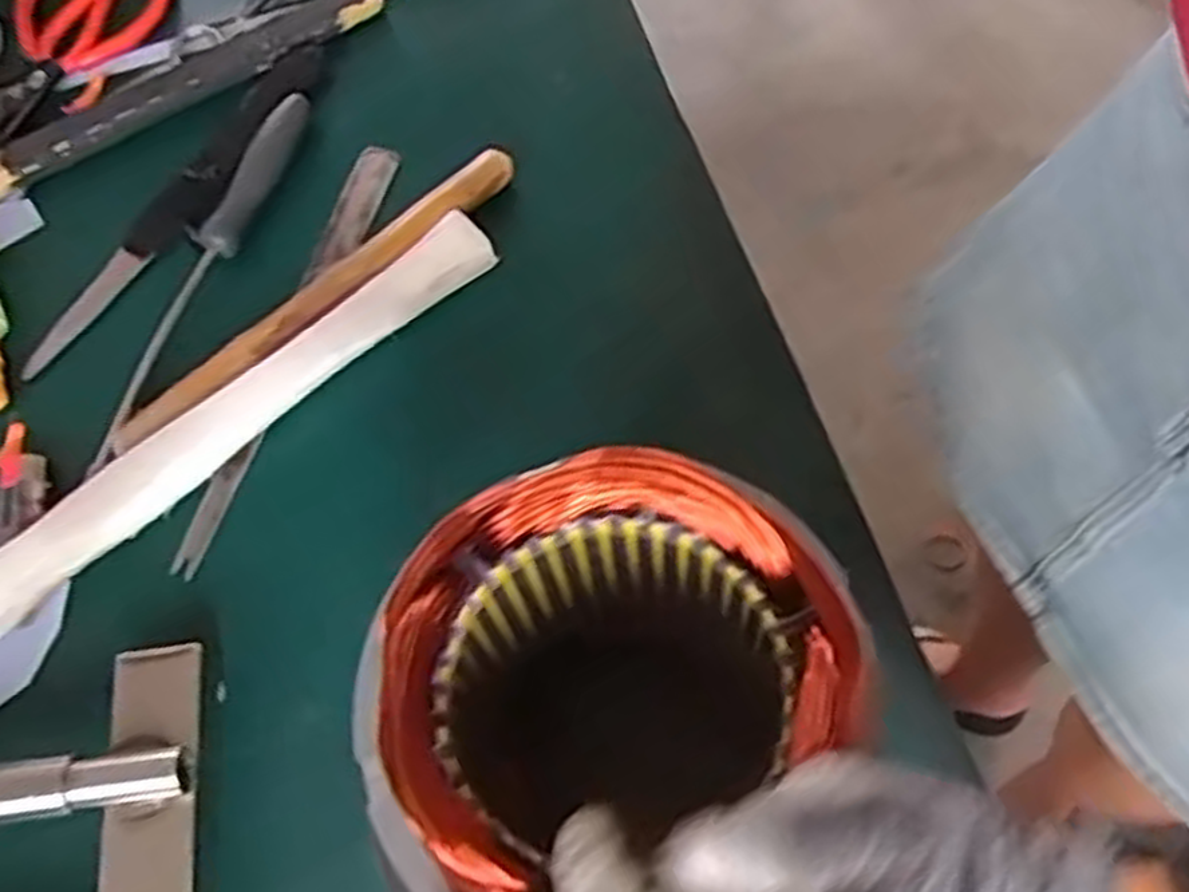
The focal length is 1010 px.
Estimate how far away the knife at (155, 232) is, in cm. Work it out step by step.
Opposite edges: (323, 45), (27, 381)
True span across the view ≈ 25.0 cm
Span in pixels = √((323 − 27)² + (381 − 45)²) = 448 px
Depth = focal length × true span / span in pixels = 1010 × 25.0 / 448 = 56.4 cm
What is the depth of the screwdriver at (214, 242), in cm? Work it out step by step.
Opposite edges: (310, 102), (85, 477)
True span across the view ≈ 23.7 cm
Span in pixels = √((310 − 85)² + (477 − 102)²) = 437 px
Depth = focal length × true span / span in pixels = 1010 × 23.7 / 437 = 54.8 cm
